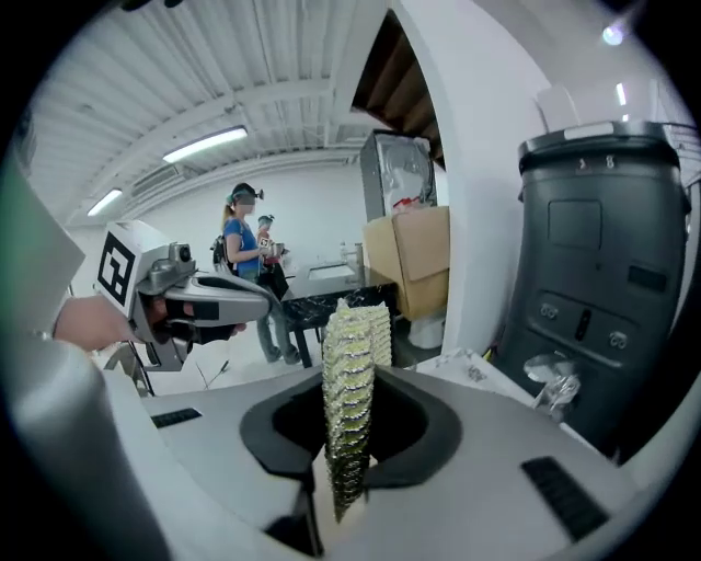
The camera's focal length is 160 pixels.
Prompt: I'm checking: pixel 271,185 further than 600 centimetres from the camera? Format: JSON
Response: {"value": false}

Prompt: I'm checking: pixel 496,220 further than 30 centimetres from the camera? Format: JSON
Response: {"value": true}

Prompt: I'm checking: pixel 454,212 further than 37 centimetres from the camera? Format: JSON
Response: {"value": true}

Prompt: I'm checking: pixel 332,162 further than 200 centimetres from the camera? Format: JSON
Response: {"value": true}

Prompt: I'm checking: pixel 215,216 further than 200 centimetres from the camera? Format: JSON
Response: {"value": true}

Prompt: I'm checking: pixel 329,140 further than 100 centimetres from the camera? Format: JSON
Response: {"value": true}

